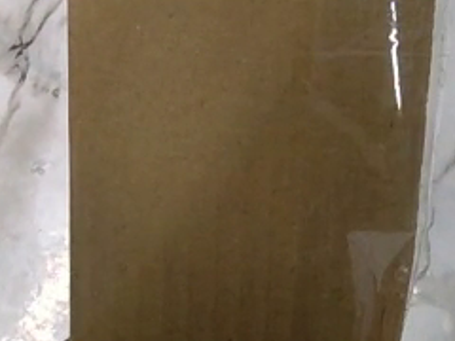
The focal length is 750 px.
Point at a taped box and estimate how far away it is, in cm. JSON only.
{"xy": [241, 173], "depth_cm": 10.7}
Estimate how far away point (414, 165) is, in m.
0.105
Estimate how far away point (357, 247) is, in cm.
10.7
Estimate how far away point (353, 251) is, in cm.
10.7
